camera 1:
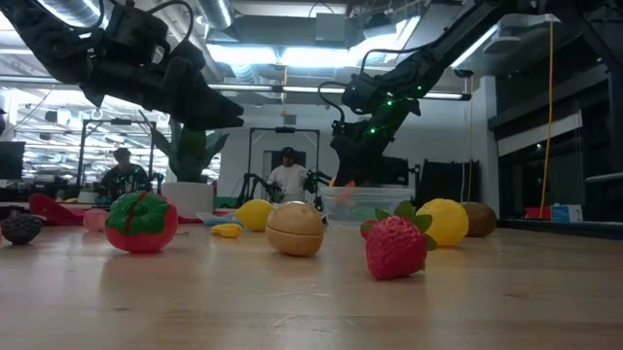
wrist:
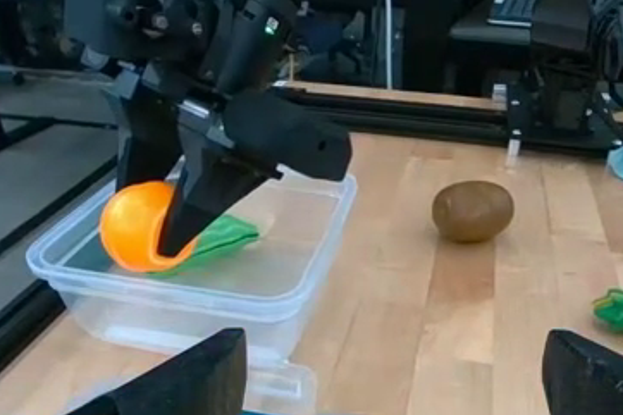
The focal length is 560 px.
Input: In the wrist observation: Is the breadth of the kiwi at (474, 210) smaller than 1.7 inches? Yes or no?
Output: No
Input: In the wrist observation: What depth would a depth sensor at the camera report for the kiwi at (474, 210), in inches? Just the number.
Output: 17.1
